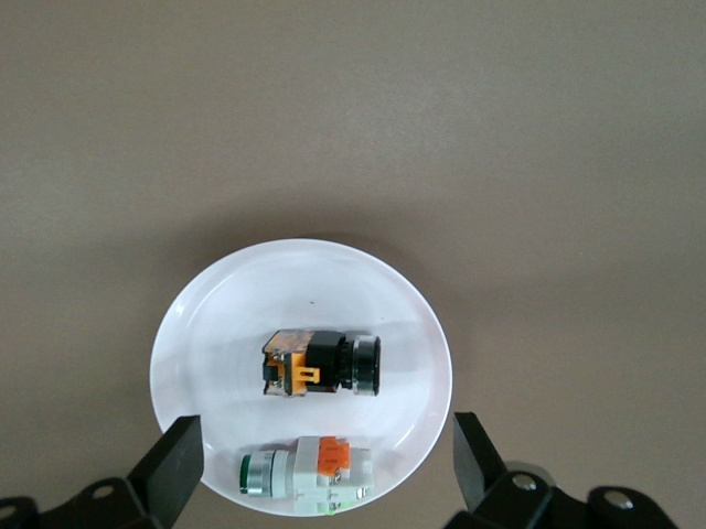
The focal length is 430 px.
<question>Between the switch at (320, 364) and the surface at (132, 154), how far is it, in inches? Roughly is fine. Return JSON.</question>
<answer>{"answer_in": 6}</answer>
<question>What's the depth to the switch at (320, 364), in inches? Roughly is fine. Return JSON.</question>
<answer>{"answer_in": 9}</answer>
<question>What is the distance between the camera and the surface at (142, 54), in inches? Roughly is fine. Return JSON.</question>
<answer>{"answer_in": 9}</answer>
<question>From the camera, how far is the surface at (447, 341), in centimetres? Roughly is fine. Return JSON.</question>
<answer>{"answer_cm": 28}</answer>
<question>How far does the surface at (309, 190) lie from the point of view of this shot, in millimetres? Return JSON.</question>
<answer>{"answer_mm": 257}</answer>
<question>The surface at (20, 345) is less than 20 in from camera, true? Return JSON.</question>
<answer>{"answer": true}</answer>
